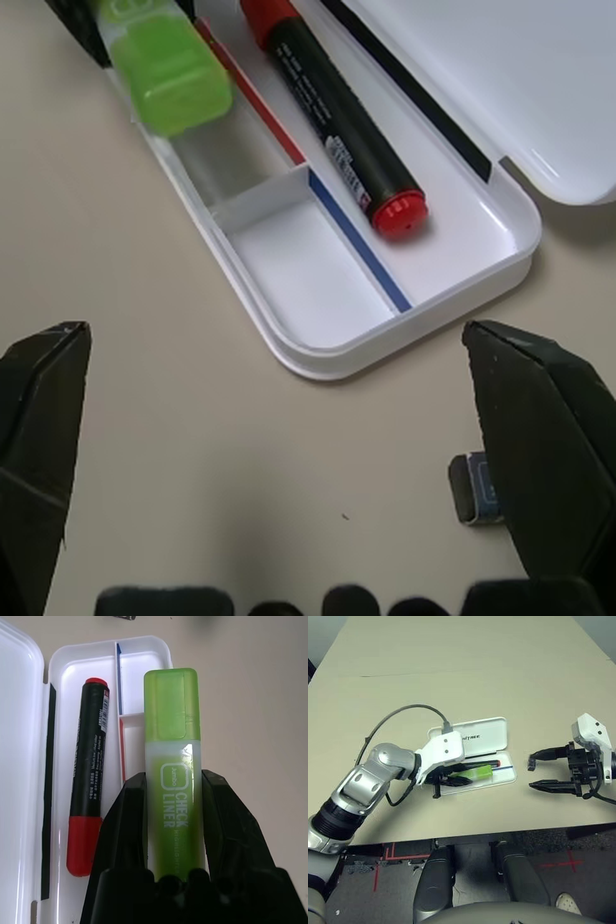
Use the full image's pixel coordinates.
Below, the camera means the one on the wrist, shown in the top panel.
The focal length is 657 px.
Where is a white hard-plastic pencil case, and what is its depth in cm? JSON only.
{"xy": [318, 317], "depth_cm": 19.5}
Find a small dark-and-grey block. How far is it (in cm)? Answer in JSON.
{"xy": [472, 491], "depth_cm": 15.5}
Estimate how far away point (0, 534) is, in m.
0.079
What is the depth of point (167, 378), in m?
0.195
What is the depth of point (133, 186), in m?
0.230
